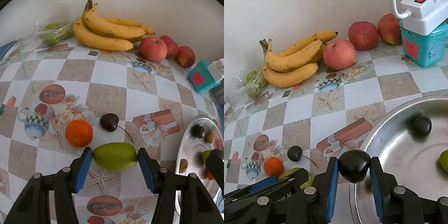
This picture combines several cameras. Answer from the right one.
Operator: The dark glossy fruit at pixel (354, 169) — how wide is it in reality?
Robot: Around 2.3 centimetres, I'd say.
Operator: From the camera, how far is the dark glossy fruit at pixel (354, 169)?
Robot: The dark glossy fruit at pixel (354, 169) sits about 10.8 centimetres away.
